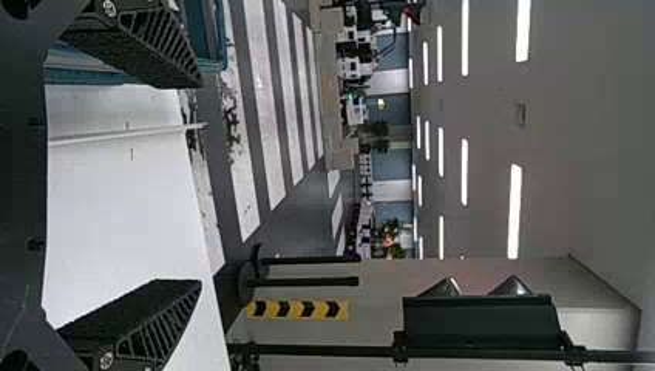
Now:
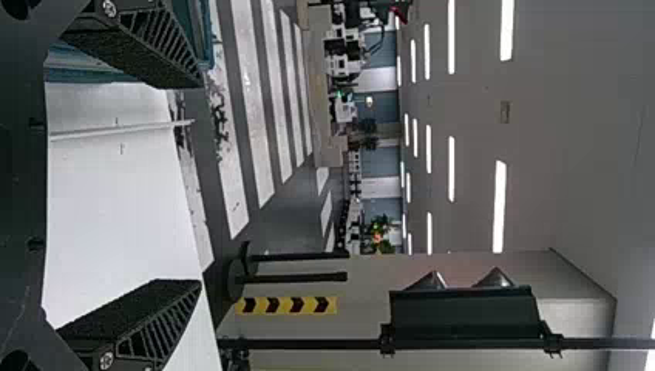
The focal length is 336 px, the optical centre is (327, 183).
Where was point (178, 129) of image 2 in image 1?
[190, 132]
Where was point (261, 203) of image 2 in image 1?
[273, 206]
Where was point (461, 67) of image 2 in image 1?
[474, 68]
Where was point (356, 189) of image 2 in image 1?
[367, 192]
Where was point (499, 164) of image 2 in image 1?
[515, 168]
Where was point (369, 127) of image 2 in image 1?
[381, 130]
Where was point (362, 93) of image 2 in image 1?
[373, 95]
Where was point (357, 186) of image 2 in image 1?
[368, 189]
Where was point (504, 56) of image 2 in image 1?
[520, 57]
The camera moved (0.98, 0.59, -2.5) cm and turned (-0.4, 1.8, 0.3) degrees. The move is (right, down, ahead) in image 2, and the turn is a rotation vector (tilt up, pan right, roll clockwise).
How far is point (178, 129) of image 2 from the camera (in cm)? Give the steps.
Same point in image 1: (190, 132)
Lens distortion: small
Without the rotation = (190, 132) rotated by (0.4, -1.8, -0.3) degrees = (177, 130)
Parallax in x = 177 − 178 = -1 px, too small to triangulate
Estimated depth ≈ 195.7 cm
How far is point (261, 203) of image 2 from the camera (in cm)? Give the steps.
Same point in image 1: (273, 206)
Lens distortion: small
Without the rotation = (273, 206) rotated by (0.4, -1.8, -0.3) degrees = (262, 204)
Parallax in x = 262 − 261 = 1 px, too small to triangulate
Estimated depth ≈ 338.9 cm
